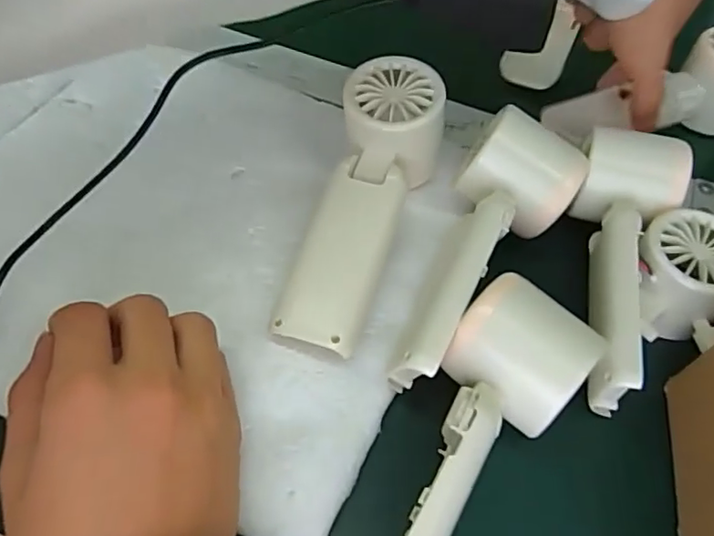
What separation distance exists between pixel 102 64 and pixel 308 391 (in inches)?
10.28

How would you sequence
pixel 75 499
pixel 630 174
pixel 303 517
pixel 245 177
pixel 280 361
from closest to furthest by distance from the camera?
pixel 75 499
pixel 303 517
pixel 280 361
pixel 630 174
pixel 245 177

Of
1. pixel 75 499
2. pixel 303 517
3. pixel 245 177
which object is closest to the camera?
pixel 75 499

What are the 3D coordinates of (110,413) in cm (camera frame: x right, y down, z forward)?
(-8.3, 4.9, 19.8)

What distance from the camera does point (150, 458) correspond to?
0.20 metres

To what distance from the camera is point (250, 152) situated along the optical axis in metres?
0.34

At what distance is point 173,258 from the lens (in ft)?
0.97

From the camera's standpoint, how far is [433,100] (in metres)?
0.30

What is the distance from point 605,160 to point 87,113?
0.31m

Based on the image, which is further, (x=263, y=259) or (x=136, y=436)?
(x=263, y=259)

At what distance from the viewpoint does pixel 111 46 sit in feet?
0.68

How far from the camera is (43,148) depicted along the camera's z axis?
34.7 cm

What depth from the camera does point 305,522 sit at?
0.23m

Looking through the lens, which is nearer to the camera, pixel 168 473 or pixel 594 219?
pixel 168 473

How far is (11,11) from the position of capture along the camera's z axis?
187 mm

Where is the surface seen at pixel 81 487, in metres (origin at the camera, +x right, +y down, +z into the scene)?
(-0.088, 0.071, 0.189)

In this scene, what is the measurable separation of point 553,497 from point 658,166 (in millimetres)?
182

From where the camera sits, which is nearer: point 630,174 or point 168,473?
point 168,473

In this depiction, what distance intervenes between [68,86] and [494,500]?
0.35 meters

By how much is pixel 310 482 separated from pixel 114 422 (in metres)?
0.08

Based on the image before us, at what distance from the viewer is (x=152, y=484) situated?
195mm

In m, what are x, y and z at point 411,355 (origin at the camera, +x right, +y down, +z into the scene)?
(0.023, 0.037, 0.236)
